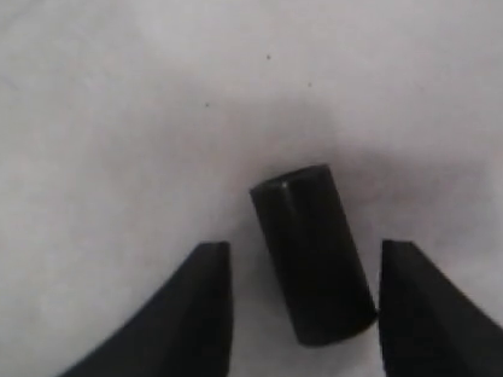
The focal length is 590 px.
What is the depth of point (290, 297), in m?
0.12
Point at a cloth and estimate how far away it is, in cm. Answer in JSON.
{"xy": [491, 9], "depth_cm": 14.5}
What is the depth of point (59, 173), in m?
0.12
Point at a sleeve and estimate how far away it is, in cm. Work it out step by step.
Pixel: (310, 244)
Edge pixels: (275, 270), (354, 244)
Size in the image = sqrt((354 - 275)^2 + (270 - 244)^2) = 83 px
Actual size ≈ 1.7 cm
Distance from the camera = focal length * actual size / size in the image = 590 * 1.7 / 83 = 12.1 cm
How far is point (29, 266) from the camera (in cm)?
11.9
